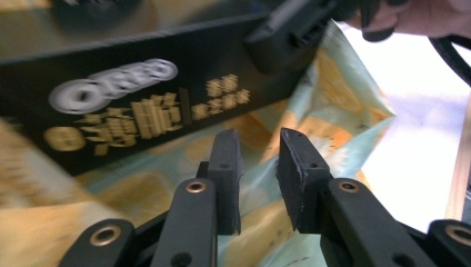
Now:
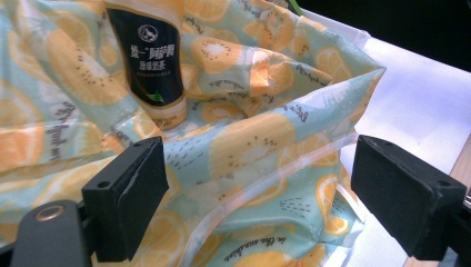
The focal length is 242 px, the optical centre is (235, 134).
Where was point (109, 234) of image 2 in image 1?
on the gripper
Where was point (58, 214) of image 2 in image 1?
on the gripper
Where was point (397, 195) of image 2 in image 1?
on the gripper
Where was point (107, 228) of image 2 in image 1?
on the gripper
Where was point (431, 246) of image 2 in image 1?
on the gripper
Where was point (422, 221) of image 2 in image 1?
on the gripper
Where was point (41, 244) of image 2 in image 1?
on the gripper
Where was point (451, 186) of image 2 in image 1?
on the gripper
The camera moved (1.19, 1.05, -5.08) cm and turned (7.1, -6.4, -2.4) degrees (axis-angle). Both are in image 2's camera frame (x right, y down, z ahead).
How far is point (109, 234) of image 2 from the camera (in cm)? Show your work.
In image 1: it moves with the camera, so can't triangulate
Estimated depth ≈ 6.3 cm
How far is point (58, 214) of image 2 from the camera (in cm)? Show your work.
In image 1: it moves with the camera, so can't triangulate
Estimated depth ≈ 5.7 cm
